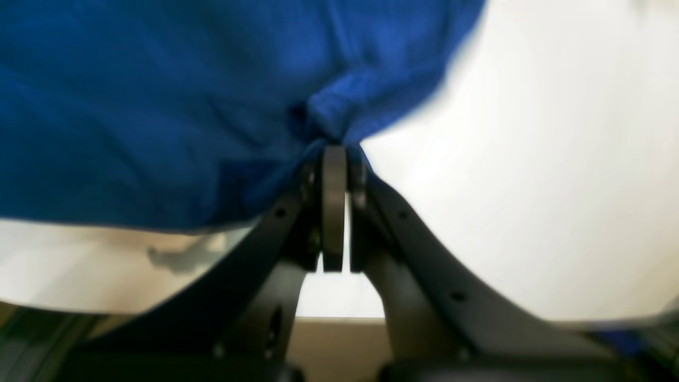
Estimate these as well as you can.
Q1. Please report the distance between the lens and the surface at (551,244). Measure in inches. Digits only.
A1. 12.3

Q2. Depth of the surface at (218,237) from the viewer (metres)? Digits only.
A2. 0.223

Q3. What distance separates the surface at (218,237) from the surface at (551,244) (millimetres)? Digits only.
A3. 335

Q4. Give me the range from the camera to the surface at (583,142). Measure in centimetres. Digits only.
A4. 27.5

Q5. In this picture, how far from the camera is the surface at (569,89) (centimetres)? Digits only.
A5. 25.1

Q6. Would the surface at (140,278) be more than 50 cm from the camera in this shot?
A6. no

